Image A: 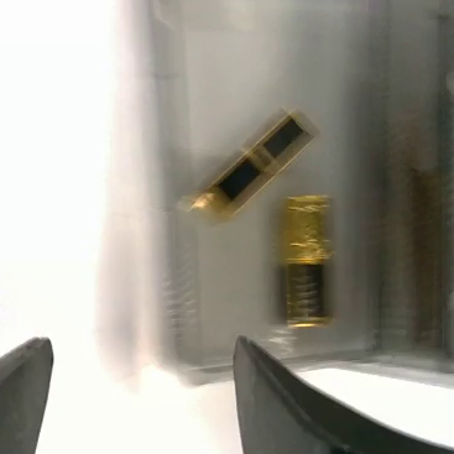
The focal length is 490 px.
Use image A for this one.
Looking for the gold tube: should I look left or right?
Right.

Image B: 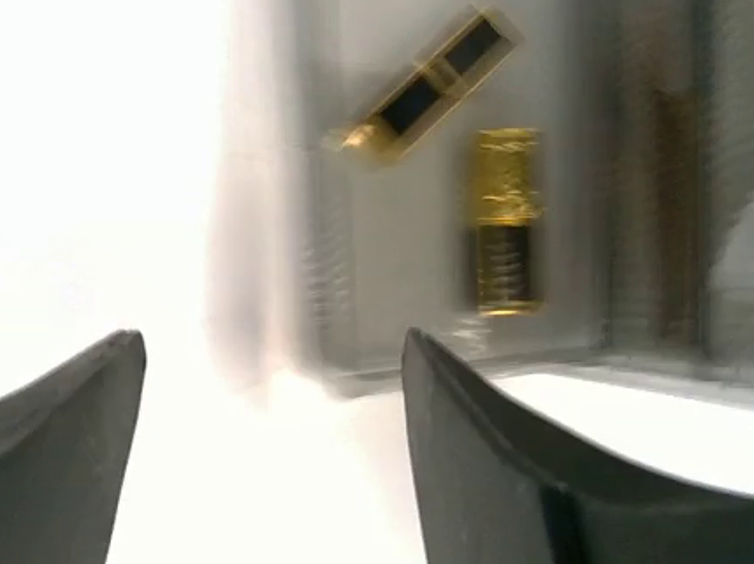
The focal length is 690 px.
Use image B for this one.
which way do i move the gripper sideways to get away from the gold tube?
Left.

